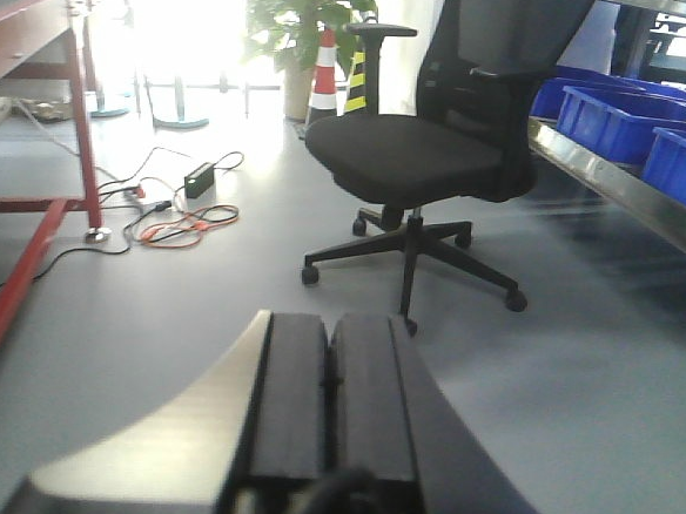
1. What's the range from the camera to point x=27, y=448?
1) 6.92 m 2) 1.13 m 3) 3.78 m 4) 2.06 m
2
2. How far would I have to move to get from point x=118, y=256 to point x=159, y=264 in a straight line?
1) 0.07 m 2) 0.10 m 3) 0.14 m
3
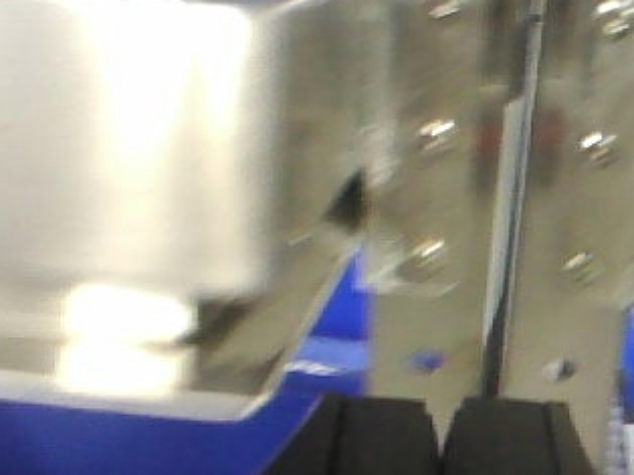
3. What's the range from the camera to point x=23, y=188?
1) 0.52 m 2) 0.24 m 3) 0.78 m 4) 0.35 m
2
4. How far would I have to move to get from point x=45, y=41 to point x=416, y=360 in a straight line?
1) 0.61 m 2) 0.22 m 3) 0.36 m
2
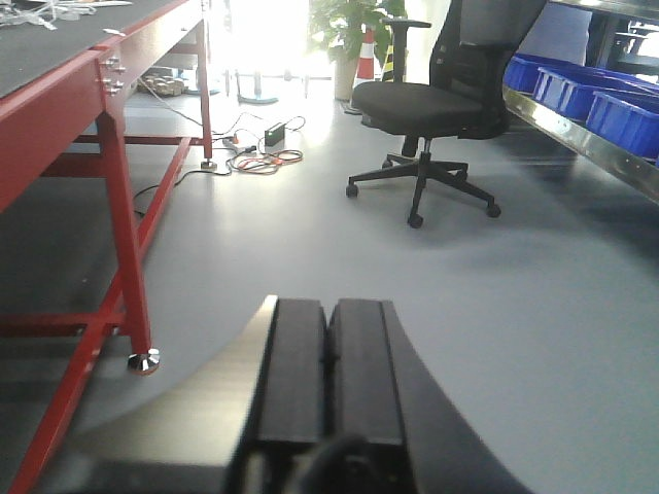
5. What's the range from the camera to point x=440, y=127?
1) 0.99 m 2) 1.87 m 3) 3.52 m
2
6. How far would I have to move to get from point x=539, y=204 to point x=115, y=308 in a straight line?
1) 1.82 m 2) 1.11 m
1
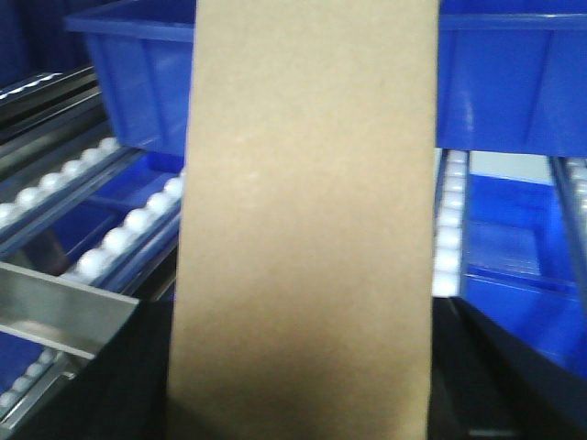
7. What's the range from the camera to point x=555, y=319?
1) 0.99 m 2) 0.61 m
1
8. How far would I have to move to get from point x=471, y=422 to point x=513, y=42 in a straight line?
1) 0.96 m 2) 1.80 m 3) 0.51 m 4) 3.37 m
3
